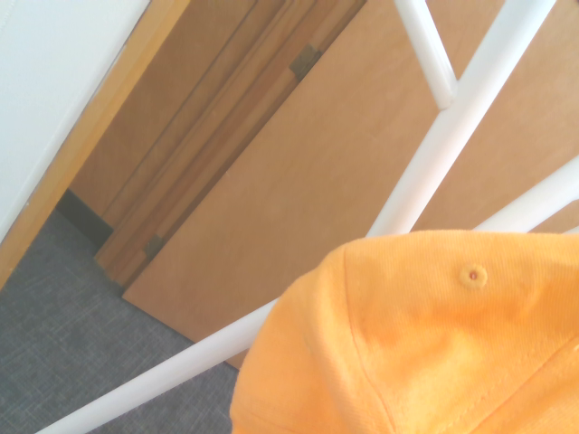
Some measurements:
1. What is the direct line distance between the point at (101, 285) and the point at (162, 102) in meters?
0.68 m
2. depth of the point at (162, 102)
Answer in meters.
1.62 m
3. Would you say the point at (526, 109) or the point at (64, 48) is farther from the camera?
the point at (526, 109)
